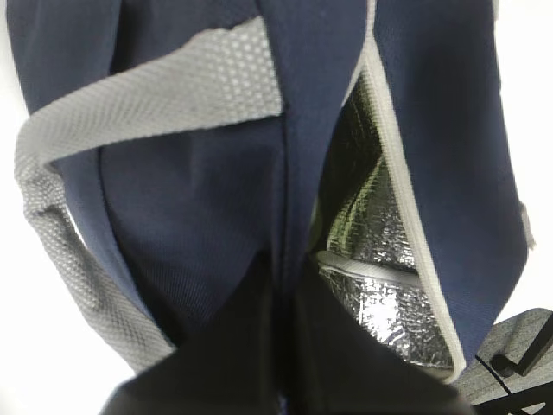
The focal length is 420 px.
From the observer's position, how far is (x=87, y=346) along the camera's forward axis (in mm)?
352

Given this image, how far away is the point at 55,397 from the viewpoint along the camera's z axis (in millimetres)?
353

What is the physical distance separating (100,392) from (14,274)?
0.122m

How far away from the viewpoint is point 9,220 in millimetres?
323

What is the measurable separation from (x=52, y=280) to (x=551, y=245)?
467 millimetres

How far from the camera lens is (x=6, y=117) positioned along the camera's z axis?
0.311 meters

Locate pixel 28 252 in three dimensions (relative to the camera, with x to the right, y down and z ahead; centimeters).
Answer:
(-19.0, 4.5, 32.9)

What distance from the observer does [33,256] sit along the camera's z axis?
1.085 feet

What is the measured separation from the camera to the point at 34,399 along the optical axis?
1.146 ft

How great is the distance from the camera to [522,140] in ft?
1.331

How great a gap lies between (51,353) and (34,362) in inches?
0.57

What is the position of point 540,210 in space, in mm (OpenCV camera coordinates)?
(261, 17, 425)

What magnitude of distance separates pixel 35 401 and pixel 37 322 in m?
0.070

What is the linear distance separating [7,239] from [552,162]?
0.488m

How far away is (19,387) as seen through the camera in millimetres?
345

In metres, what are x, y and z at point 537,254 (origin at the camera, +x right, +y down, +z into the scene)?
(0.264, 0.062, 0.435)

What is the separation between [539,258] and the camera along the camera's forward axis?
43.7 cm
